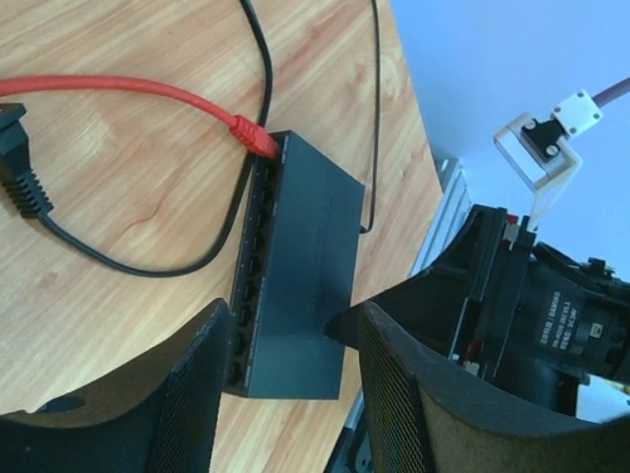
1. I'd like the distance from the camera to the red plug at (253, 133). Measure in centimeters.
Approx. 28.2 cm
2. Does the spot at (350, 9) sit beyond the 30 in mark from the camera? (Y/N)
N
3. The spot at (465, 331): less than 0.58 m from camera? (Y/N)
Y
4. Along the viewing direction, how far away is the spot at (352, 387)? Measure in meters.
Approx. 0.410 m
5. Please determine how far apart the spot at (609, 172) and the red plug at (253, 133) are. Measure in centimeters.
Approx. 47.1 cm
